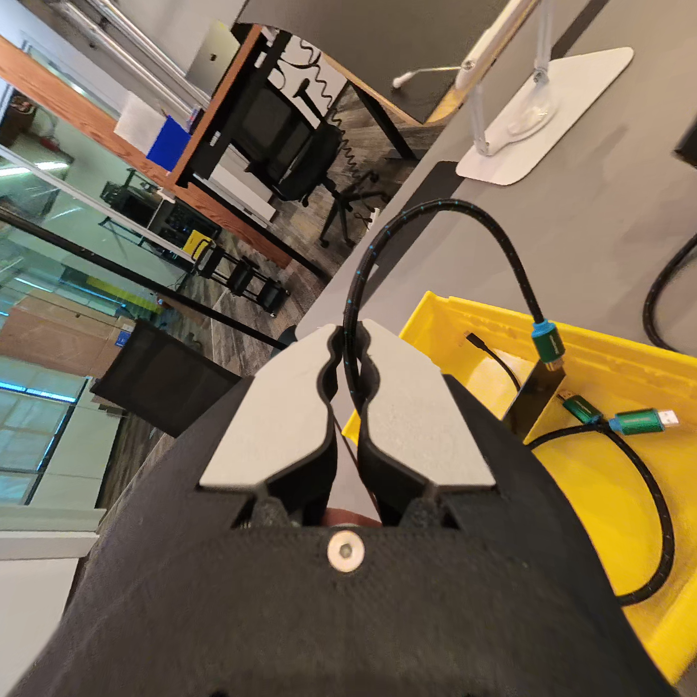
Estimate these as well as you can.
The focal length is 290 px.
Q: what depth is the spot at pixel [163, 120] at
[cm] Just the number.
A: 126.7
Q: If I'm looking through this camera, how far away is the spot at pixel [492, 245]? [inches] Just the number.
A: 17.8
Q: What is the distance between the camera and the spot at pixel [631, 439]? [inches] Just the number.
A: 10.3
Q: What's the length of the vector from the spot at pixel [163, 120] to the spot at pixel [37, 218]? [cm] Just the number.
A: 422.7
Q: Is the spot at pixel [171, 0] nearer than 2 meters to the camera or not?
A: no
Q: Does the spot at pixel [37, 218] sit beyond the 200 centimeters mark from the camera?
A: yes
